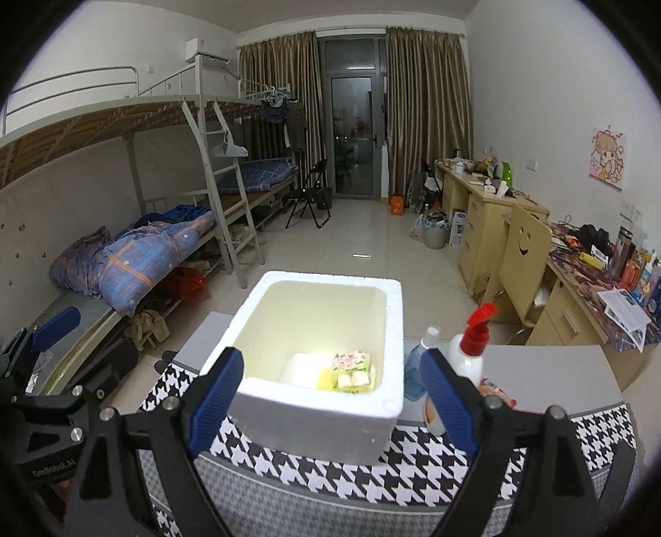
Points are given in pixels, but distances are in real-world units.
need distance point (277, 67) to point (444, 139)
I'd say 2.59 m.
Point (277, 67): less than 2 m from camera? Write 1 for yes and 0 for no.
0
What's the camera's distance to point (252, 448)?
Roughly 0.27 m.
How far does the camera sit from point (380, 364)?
The camera is 0.22 m from point (380, 364).
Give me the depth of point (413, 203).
Its depth is about 3.08 m.
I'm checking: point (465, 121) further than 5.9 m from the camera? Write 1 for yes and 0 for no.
0
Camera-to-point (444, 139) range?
It's about 2.80 m away.
